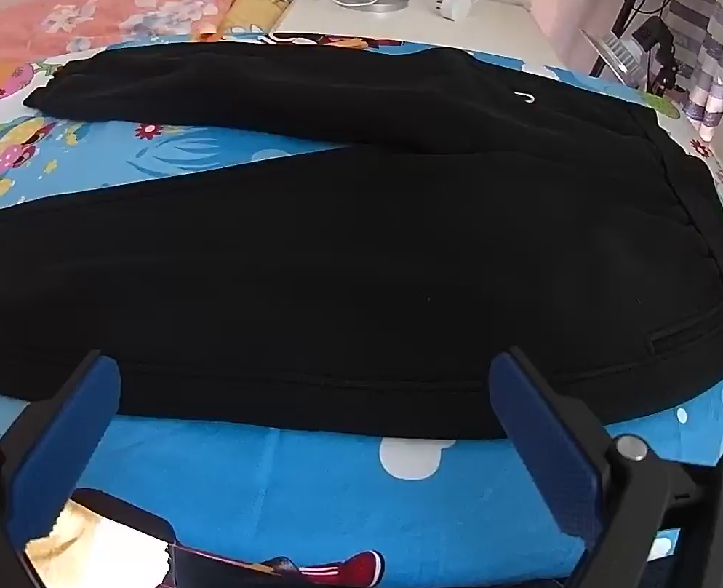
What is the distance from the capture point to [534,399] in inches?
3.78

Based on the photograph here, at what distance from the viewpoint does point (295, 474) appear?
248mm

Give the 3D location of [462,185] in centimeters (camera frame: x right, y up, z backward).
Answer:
(8.6, 8.8, -36.2)

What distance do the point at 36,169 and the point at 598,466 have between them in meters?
0.546

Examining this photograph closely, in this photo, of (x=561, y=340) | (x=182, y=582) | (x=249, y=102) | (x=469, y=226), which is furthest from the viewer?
(x=249, y=102)

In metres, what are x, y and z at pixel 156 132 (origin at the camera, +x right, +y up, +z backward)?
(-0.217, 0.169, -0.418)

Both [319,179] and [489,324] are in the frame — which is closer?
[489,324]

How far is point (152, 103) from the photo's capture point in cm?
42.5

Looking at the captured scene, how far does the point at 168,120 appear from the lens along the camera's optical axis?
0.424m

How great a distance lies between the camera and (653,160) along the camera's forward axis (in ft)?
1.302

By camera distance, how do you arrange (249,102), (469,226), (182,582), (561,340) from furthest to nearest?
(249,102) → (469,226) → (561,340) → (182,582)

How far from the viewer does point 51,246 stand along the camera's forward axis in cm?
31.5

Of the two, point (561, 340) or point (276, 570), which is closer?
point (276, 570)

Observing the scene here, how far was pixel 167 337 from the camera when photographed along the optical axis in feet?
0.913

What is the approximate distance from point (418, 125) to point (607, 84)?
0.418 m

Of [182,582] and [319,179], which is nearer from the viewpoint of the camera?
[182,582]

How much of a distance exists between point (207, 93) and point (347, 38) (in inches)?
10.13

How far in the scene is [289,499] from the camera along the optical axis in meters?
0.239

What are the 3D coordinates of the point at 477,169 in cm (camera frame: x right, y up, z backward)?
(10.2, 10.5, -36.9)

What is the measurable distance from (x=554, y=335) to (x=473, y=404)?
79 mm

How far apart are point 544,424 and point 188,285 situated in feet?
0.884

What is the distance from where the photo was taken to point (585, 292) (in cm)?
31.5

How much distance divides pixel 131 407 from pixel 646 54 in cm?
92.2
